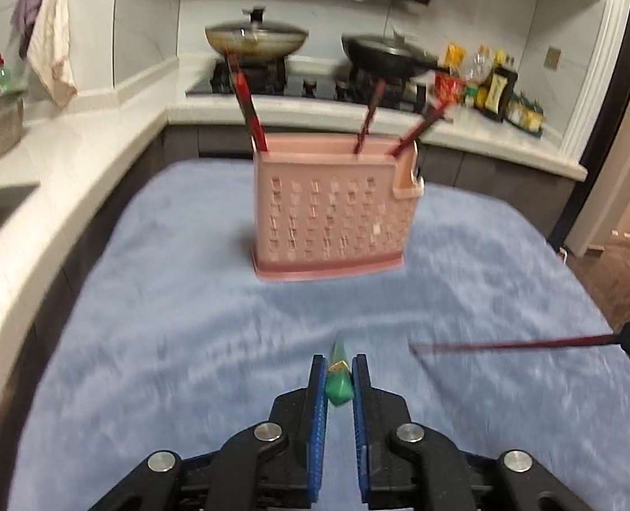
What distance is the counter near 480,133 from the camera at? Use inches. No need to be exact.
36 inches
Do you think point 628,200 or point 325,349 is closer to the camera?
Point 325,349
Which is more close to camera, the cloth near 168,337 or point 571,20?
The cloth near 168,337
